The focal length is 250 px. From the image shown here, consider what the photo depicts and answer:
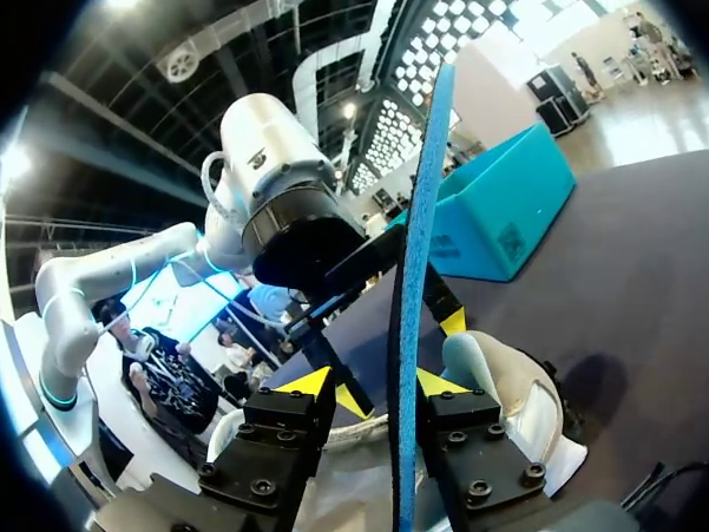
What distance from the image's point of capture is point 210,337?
328.5 centimetres

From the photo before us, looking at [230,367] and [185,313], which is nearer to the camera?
[185,313]

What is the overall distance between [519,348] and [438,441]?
19.5cm

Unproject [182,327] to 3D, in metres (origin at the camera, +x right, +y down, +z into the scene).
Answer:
(-1.306, 0.436, 1.501)

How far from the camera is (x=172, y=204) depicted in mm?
5137

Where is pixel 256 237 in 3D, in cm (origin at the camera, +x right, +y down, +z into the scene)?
(-5.7, -1.7, 13.5)

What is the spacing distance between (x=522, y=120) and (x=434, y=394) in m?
5.935

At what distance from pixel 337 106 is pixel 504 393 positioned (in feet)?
26.519

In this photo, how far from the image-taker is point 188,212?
19.176 ft

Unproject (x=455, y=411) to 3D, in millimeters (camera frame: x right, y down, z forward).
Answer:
(33, 48, 67)

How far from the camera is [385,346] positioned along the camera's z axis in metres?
0.427

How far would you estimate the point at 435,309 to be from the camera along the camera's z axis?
0.164 m

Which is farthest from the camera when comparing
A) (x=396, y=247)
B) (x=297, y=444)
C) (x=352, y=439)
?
(x=396, y=247)

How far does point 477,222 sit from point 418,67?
24.034 ft

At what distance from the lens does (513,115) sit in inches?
148.70

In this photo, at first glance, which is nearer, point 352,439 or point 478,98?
point 352,439

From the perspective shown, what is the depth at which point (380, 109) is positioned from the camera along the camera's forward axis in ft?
22.637

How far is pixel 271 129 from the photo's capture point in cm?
21.4

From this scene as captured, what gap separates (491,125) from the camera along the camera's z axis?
4.473 meters

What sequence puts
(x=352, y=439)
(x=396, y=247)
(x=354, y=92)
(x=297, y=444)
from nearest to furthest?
(x=297, y=444) → (x=352, y=439) → (x=396, y=247) → (x=354, y=92)

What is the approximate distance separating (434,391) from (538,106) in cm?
580.9

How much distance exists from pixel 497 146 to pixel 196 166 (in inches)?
280.02

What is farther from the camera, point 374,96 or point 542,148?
point 374,96
